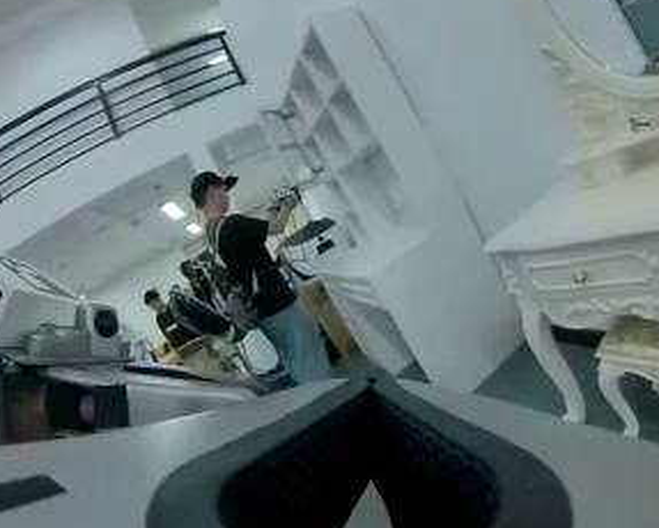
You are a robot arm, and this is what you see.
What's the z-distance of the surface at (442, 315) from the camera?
1.53 meters from the camera.
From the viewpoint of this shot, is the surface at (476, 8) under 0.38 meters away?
No.
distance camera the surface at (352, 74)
Roughly 1.39 meters from the viewpoint.
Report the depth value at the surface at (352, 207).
The depth is 2.15 meters.
